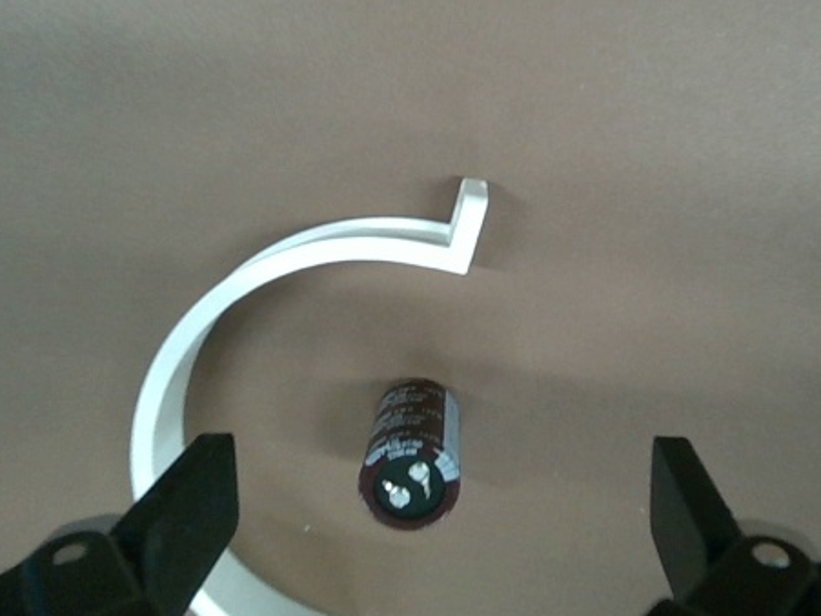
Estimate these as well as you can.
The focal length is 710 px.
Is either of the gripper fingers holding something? No, neither is.
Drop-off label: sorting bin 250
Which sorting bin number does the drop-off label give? The label gives sorting bin 250.
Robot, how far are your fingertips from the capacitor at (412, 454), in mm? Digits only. 37
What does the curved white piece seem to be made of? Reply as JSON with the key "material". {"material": "plastic"}
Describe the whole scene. A dark brown cylindrical component with two metal terminals lies on a plain brownish surface. A curved white piece with a bent end arcs around it on the left. Two black gripper fingers reach in from the lower corners.
